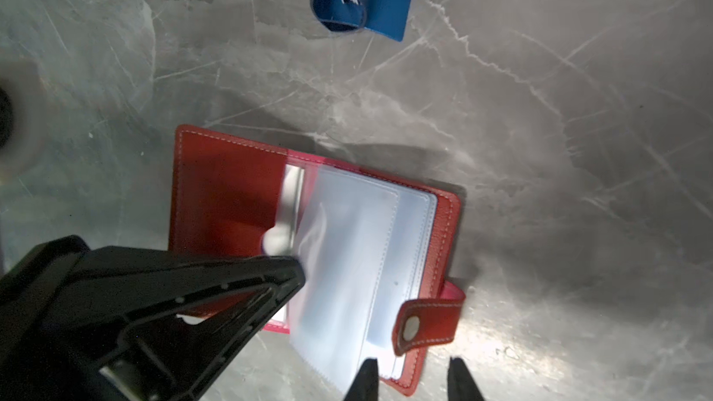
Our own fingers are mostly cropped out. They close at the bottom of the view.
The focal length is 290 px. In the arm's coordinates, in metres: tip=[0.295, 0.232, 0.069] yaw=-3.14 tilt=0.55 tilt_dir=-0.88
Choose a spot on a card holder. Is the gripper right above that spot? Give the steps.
Card holder: pixel (229, 171)
Going straight down, the gripper lands at: (425, 340)
Gap right in the picture ≈ -0.112 m
Gap up in the picture ≈ 0.067 m
Picture right, in the arm's axes = (cos(yaw), sin(yaw)) = (cos(-3.14), sin(-3.14)) = (-1.000, -0.002)
Picture up, in the arm's axes = (-sin(yaw), cos(yaw)) = (0.002, -1.000)
Move = gap right × picture right + gap up × picture up = -0.112 × (-1.000, -0.002) + 0.067 × (0.002, -1.000) = (0.112, -0.067) m
Target = tip + move = (0.295, 0.232) + (0.112, -0.067) = (0.407, 0.165) m
Length of the move = √(0.112² + (-0.067)²) = 0.131 m
Lined up (within 0.02 m)? 0.131 ≥ 0.02, so no
